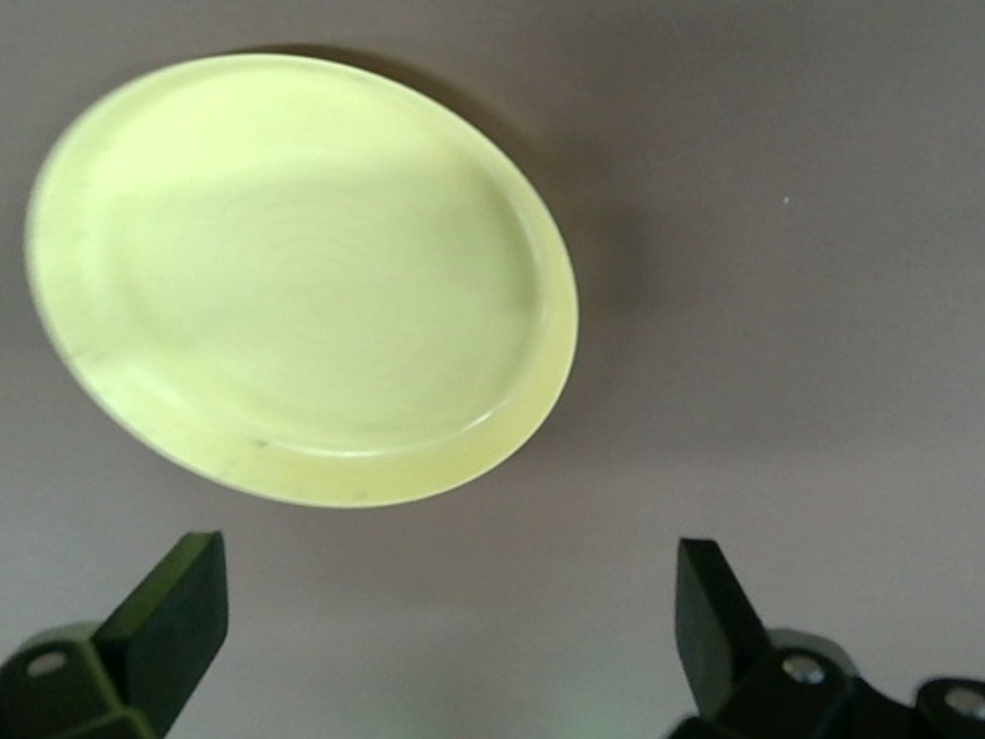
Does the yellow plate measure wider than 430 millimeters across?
No
